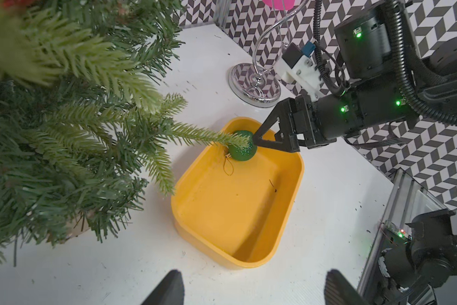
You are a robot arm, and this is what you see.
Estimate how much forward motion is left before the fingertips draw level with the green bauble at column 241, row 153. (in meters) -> 0.325
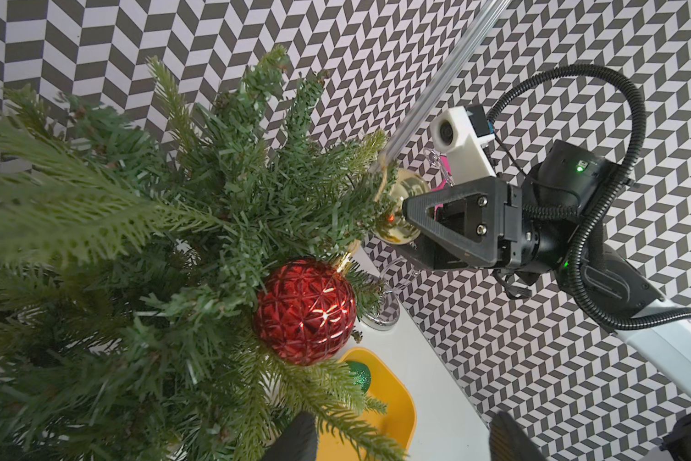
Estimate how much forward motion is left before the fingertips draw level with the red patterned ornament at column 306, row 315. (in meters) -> 0.056
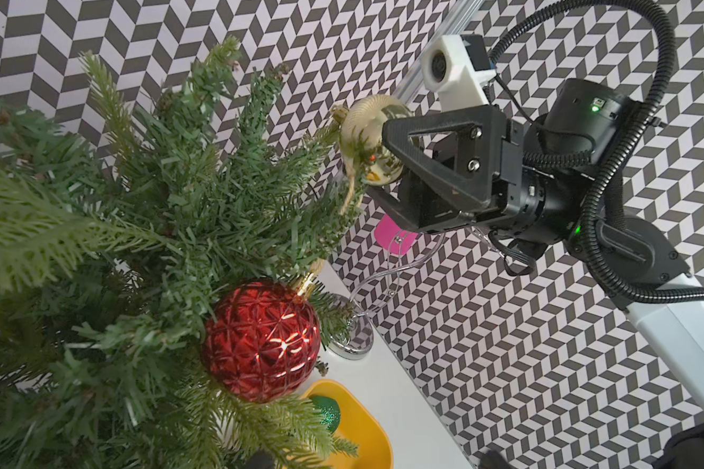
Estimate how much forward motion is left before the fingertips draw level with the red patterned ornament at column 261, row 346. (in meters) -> 0.056
